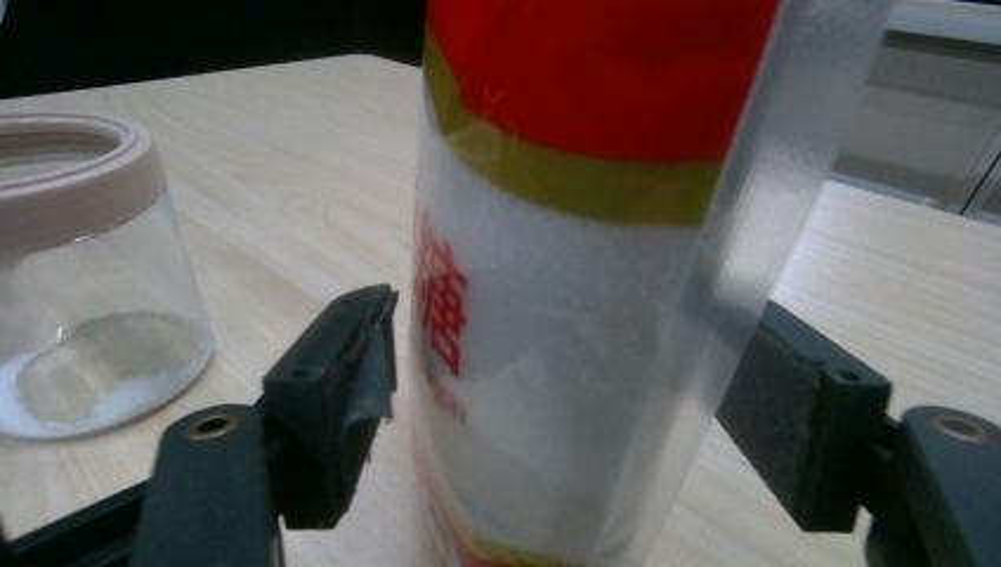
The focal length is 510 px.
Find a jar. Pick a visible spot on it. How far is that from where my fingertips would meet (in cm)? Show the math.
Where the fingertips would meet: at (539, 323), depth ≈ 11.2 cm
Jar: at (83, 270), depth ≈ 15.6 cm
Forward = object depth - fingertip depth = 15.6 - 11.2 = 4.4 cm
Right of the fingertips ≈ -13.6 cm
Down from the fingertips ≈ -1.3 cm
Straight-line distance = √(forward² + right² + down²) = √(4.4² + (-13.6)² + (-1.3)²) = 14.4 cm
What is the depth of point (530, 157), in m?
0.061
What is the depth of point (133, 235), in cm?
16.5
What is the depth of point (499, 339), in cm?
6.7
